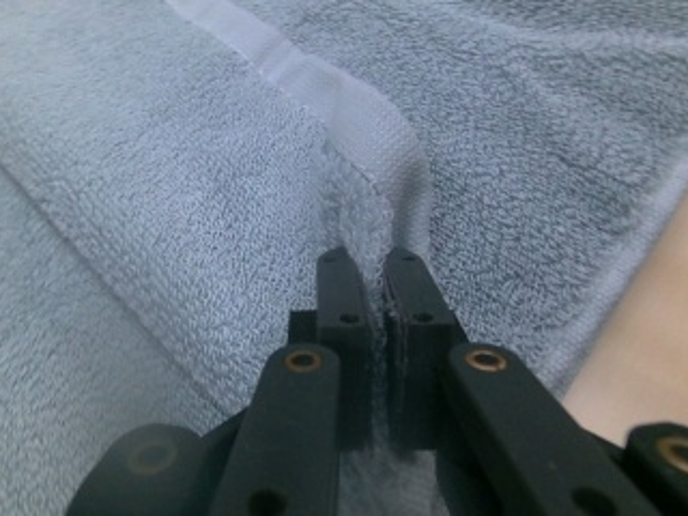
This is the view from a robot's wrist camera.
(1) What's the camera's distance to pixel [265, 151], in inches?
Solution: 6.5 in
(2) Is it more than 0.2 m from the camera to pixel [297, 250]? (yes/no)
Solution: no
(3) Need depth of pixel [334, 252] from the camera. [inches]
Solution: 4.4 in
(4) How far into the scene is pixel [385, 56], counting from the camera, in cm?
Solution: 17.8 cm
